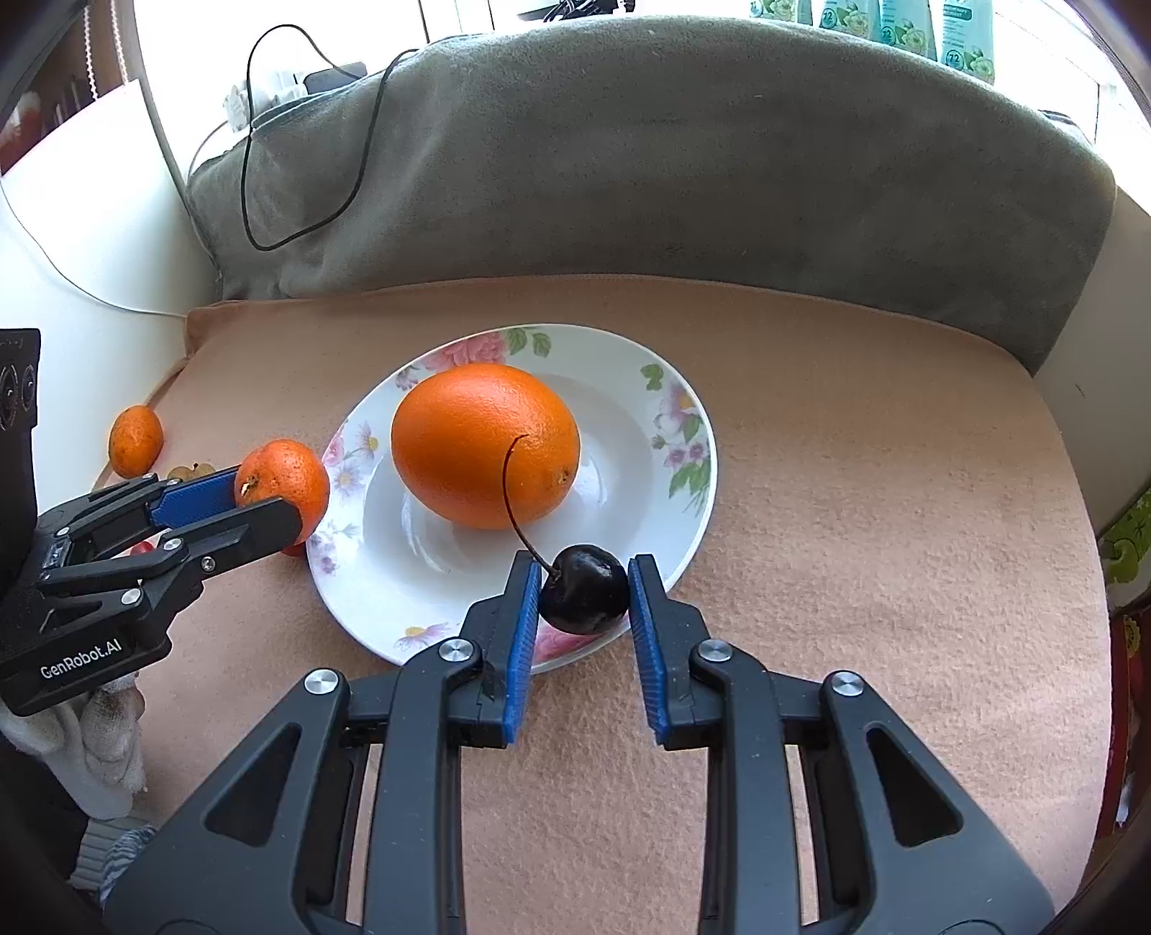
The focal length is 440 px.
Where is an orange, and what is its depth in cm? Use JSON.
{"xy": [453, 430], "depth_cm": 14.9}
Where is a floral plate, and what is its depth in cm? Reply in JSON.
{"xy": [397, 572], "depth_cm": 16.9}
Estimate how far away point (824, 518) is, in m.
0.17
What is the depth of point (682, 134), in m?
0.18
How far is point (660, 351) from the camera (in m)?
0.24
